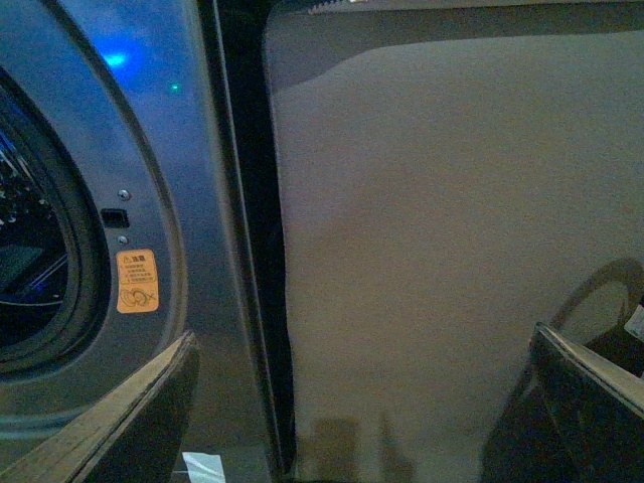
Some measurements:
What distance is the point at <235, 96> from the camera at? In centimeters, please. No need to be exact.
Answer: 26 cm.
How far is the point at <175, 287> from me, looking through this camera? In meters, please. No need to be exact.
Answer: 0.32 m.
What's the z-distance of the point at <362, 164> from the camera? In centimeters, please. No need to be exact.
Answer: 28 cm.
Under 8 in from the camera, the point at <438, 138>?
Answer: Nope.
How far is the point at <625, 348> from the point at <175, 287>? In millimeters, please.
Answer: 385 mm.
